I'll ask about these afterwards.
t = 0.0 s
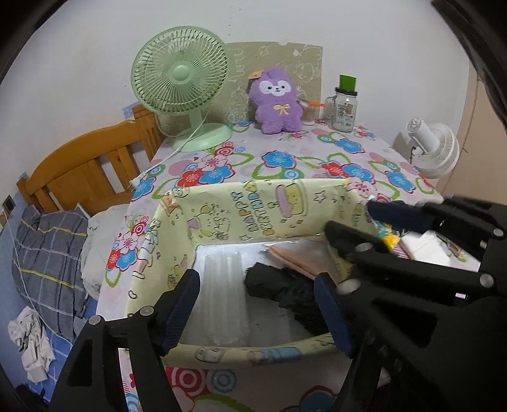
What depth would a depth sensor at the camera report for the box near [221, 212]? It's about 0.202 m away.
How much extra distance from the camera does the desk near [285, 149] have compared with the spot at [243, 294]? 0.236 m.
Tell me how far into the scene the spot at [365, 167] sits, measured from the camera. It's about 0.375 m away.
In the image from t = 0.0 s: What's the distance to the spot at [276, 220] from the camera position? The depth is 0.213 m.
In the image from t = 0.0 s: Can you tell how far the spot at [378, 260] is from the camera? 0.071 m from the camera.
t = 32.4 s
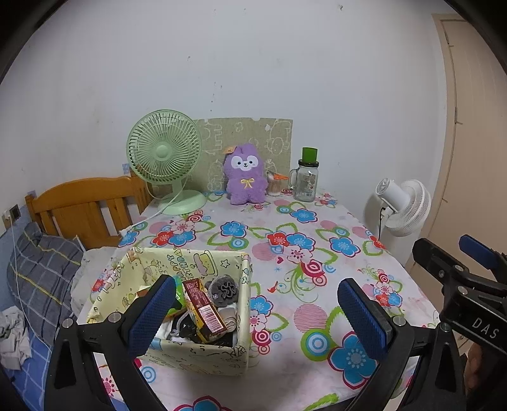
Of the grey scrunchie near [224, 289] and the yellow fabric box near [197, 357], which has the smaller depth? The yellow fabric box is in front.
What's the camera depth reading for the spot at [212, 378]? 0.187 m, roughly.
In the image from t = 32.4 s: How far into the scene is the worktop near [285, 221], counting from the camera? Maybe 0.549 m.
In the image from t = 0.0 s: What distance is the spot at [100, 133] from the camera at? 0.457 m, roughly.
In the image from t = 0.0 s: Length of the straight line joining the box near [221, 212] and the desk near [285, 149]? 0.304 m
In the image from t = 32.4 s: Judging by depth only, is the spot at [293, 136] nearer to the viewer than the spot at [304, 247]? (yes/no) No.
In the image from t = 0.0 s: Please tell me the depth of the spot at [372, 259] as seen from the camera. Close to 0.073 m.
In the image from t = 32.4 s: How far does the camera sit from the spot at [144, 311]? The depth is 0.072 m.
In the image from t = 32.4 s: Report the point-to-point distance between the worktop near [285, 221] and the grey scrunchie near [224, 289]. My estimate is 0.346 m.
